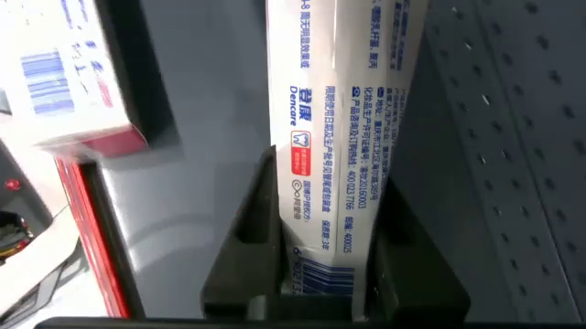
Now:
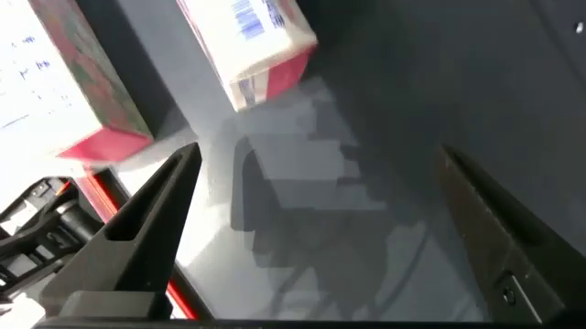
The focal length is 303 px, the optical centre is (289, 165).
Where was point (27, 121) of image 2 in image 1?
[71, 106]
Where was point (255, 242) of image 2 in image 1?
[209, 258]
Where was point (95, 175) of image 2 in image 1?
[79, 166]
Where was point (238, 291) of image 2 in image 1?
[181, 301]
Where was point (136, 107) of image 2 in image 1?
[138, 114]
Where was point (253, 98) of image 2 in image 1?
hidden
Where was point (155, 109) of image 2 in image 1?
[154, 120]
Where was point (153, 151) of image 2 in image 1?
[141, 155]
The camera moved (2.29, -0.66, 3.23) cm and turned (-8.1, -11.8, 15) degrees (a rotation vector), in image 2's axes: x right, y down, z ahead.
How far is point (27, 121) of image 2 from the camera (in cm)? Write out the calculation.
Match in image 1: (71, 106)
Lens distortion: small
Corrected for the turn = (71, 106) rotated by (8.1, 11.8, -15) degrees = (138, 116)
Disparity in x = 138 - 27 = 111 px
Pixels from centre = 138 - 289 = -151 px
Depth = (focal length * move right - pixels from centre * move ahead) / disparity = (303 * 2.29 - (-151) * 3.23) / 111 = (693.87 - (-487.73)) / 111 = 1181.6 / 111 = 10.6 cm
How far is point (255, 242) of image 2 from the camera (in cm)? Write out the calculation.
Match in image 1: (209, 258)
Lens distortion: small
Corrected for the turn = (209, 258) rotated by (8.1, 11.8, -15) degrees = (294, 220)
Disparity in x = 294 - 255 = 39 px
Pixels from centre = 294 - 289 = 5 px
Depth = (focal length * move right - pixels from centre * move ahead) / disparity = (303 * 2.29 - 5 * 3.23) / 39 = (693.87 - 16.15) / 39 = 677.72 / 39 = 17.4 cm
